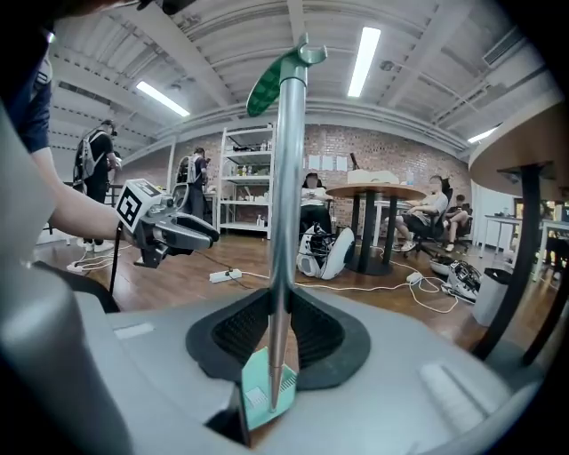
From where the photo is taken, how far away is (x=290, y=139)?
8.9cm

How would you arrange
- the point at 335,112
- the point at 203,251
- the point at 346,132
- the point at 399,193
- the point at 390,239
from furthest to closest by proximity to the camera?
the point at 346,132 > the point at 335,112 > the point at 203,251 > the point at 390,239 > the point at 399,193

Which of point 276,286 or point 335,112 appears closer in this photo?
point 276,286

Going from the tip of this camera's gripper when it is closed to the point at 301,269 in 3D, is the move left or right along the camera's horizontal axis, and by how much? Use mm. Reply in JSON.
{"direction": "right", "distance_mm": 149}

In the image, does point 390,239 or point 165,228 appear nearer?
point 165,228

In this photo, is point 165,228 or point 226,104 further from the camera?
point 226,104

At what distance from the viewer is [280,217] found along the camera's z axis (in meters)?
0.095

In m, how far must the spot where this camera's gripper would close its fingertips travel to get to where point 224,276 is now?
0.911

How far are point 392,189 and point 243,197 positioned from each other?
2543 mm

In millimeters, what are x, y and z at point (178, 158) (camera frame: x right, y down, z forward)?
(-2881, -1758, 2894)

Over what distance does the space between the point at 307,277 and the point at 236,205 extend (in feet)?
7.489

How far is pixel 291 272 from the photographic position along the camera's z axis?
9.9 cm

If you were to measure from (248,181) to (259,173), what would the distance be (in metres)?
0.353

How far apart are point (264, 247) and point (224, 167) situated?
203.1 centimetres

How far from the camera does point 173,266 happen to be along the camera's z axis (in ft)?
2.982

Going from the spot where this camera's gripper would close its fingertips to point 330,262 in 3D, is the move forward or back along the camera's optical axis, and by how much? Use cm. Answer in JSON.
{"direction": "forward", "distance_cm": 75.9}

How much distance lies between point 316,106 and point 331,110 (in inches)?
12.55

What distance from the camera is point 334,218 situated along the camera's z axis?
2.517 m

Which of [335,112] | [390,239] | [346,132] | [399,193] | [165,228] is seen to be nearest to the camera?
[165,228]

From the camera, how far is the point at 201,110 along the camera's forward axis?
90.10 inches

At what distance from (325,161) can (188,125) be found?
133.31 inches

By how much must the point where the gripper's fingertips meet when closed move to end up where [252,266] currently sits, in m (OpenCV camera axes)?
(-0.260, 0.324, 1.009)

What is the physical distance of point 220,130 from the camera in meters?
2.638

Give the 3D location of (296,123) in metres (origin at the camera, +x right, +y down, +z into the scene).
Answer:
(0.010, -0.075, 0.087)

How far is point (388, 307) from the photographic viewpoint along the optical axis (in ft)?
1.883

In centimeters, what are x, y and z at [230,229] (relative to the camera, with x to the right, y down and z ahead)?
(-110.0, 14.3, 266.8)

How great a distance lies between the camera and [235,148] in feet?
6.762
